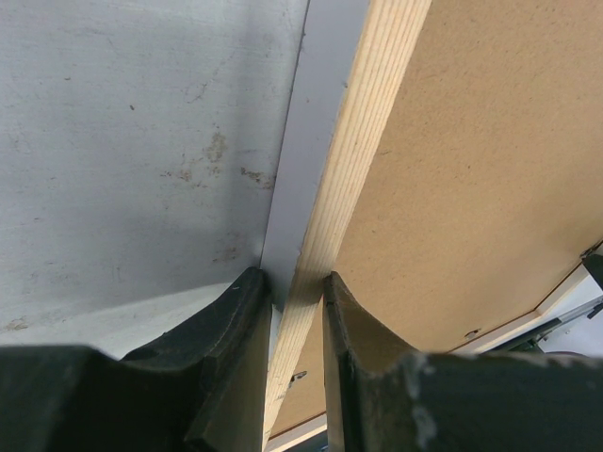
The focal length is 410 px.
Prompt: Please tell me the depth of the spot at [564, 223] as seen from the camera. Round it.
Response: 0.26 m

Prompt: Quick one: depth of the spot at [18, 239]? Round it.
Response: 0.10 m

Prompt: Which of the two, the spot at [462, 311] or the spot at [219, 392], is further from the camera?
Response: the spot at [462, 311]

